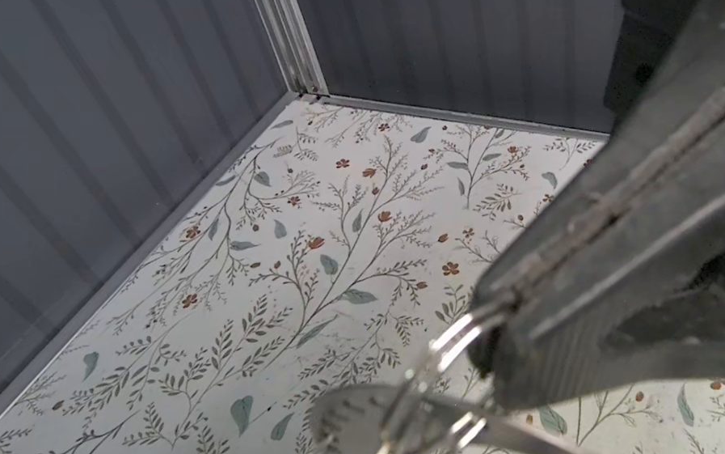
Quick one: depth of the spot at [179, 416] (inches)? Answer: 19.8 inches
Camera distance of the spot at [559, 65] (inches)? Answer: 24.4 inches
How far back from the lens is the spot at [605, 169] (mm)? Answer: 68 millimeters
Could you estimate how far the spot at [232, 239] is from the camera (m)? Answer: 0.635 meters
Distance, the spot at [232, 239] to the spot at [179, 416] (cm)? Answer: 18.8 centimeters
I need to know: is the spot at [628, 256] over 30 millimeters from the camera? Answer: Yes
